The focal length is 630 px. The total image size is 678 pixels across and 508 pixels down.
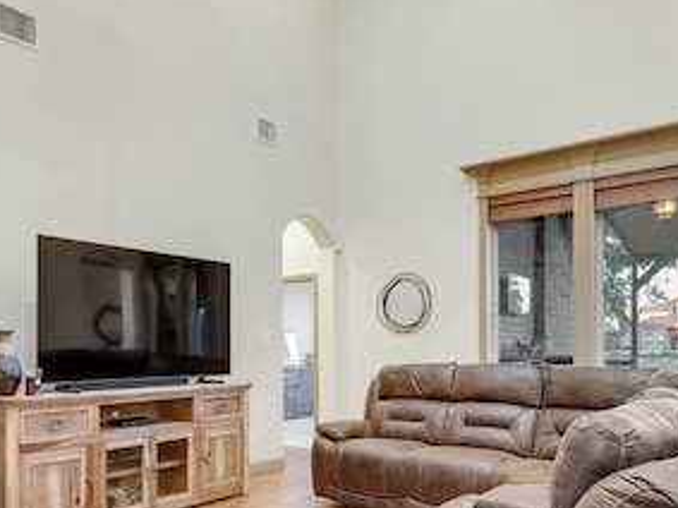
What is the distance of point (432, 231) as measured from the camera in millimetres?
6196

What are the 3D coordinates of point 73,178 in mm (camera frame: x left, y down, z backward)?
(1812, -480, -4306)

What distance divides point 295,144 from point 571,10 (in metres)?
2.62

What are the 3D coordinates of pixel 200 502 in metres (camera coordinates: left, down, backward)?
(0.99, 1.78, -4.22)

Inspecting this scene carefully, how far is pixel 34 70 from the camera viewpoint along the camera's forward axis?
4.20 m

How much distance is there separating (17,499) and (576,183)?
4.76 metres

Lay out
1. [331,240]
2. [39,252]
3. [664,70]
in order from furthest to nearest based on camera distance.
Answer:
[331,240], [664,70], [39,252]

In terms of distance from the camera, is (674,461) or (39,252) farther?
(39,252)

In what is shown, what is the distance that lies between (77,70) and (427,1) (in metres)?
3.56

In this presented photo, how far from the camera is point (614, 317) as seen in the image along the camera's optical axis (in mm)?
5326

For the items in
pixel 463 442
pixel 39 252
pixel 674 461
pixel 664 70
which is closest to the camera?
pixel 674 461

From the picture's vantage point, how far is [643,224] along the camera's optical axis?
5306 mm

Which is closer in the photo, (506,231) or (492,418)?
(492,418)

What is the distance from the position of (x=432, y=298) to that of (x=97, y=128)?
3.29 metres

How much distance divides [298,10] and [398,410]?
4.13m

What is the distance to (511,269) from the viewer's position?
232 inches

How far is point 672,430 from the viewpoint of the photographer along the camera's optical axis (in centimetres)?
165

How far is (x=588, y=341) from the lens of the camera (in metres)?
5.30

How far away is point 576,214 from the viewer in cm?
549

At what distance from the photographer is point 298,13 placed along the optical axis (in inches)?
263

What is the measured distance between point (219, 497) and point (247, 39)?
401cm

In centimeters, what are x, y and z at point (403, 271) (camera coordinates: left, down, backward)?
(-62, 23, -630)
